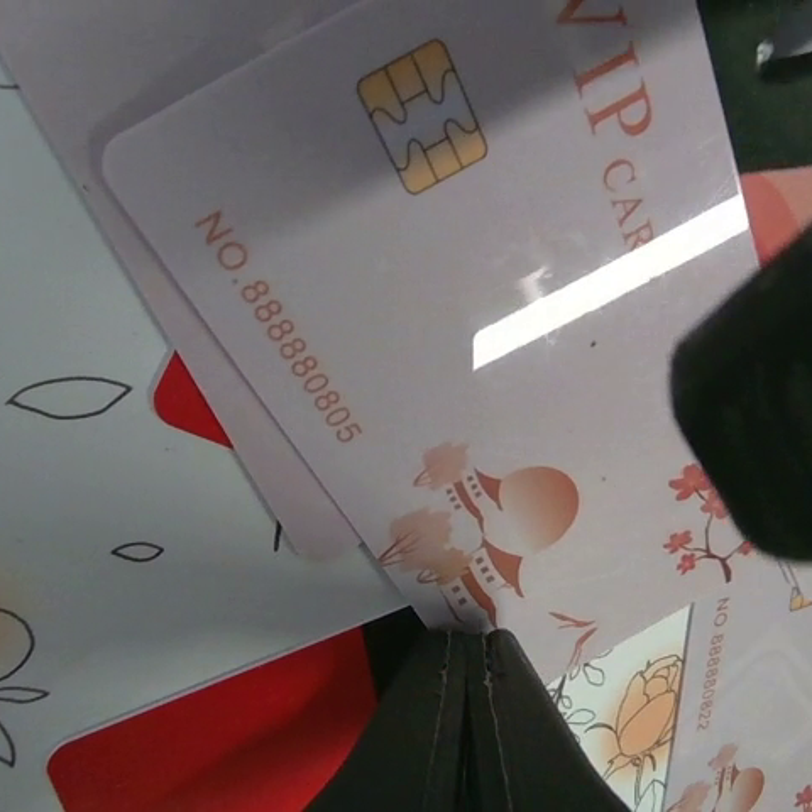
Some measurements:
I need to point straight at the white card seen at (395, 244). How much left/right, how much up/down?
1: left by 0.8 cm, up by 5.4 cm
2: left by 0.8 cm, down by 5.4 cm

1

